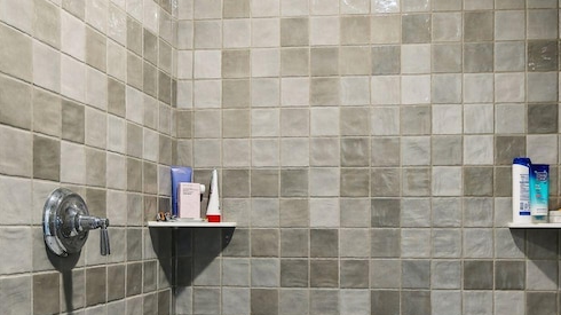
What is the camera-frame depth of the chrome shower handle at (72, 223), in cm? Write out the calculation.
Edges: (66, 189), (66, 258)
True span across the view ~ 15.5 cm
Span in the image = 258 - 189 = 69 px
Focal length ~ 580 px
Distance = focal length * true span / span in the image = 580 * 15.5 / 69 = 130.3 cm
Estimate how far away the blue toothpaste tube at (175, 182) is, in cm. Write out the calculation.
Edges: (176, 166), (176, 215)
True span across the view ~ 15.6 cm
Span in the image = 215 - 166 = 49 px
Distance = focal length * true span / span in the image = 580 * 15.6 / 49 = 184.7 cm
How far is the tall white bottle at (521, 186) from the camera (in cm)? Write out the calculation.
Edges: (521, 157), (521, 223)
True span across the view ~ 19.9 cm
Span in the image = 223 - 157 = 66 px
Distance = focal length * true span / span in the image = 580 * 19.9 / 66 = 174.9 cm
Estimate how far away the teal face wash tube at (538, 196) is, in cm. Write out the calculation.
Edges: (539, 164), (539, 222)
True span across the view ~ 17.8 cm
Span in the image = 222 - 164 = 58 px
Distance = focal length * true span / span in the image = 580 * 17.8 / 58 = 178.0 cm
